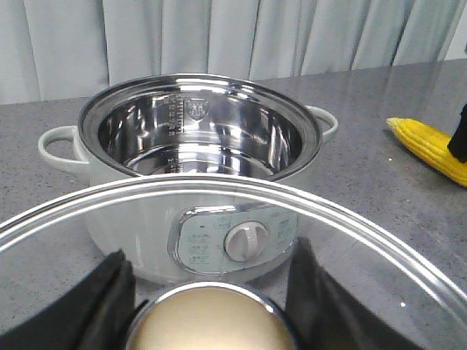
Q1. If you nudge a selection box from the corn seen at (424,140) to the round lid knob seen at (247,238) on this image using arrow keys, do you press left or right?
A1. left

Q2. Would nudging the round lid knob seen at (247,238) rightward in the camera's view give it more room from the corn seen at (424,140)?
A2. no

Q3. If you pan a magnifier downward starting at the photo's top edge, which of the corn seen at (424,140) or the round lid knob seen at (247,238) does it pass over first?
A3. the corn

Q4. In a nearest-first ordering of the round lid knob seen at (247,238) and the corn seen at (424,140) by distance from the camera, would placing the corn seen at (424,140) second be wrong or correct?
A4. correct

